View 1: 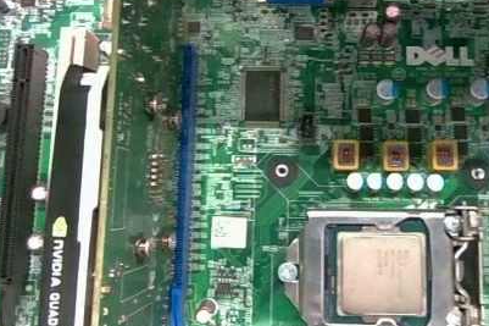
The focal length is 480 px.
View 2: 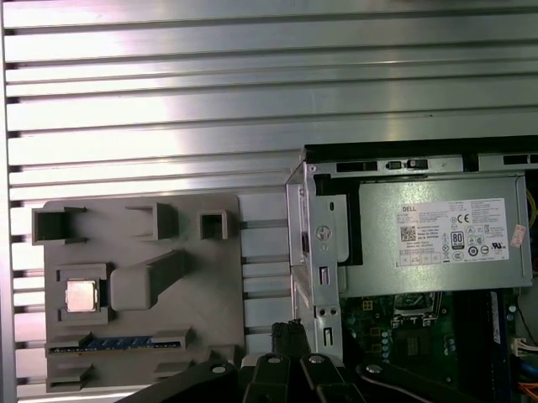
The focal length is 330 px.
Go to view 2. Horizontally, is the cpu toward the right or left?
left
